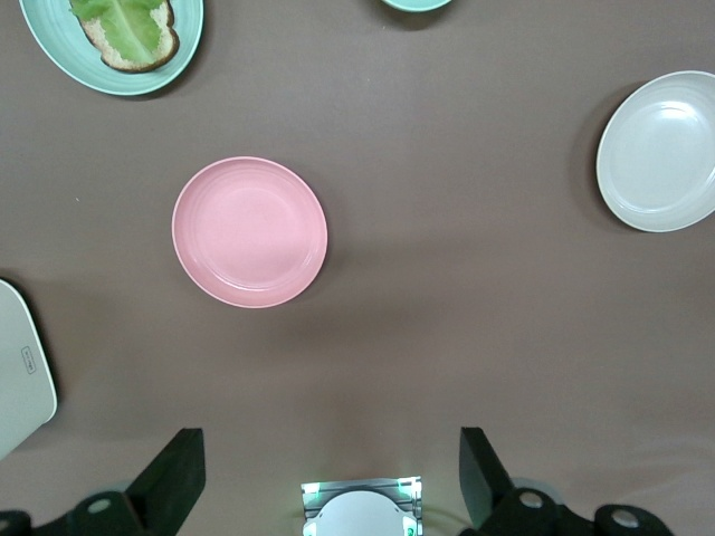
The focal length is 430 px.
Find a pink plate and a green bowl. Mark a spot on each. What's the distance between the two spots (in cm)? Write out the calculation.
Pink plate: at (249, 229), depth ≈ 57.4 cm
Green bowl: at (56, 28), depth ≈ 49.0 cm
Gap in the image plane ≈ 29.8 cm
Depth gap = 57.4 - 49.0 = 8.4 cm
Straight-line distance = sqrt(gap in the image plane^2 + depth gap^2) = sqrt(29.8^2 + 8.4^2) = 31.0 cm
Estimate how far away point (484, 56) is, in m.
0.525
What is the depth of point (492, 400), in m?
0.658
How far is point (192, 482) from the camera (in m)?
0.141
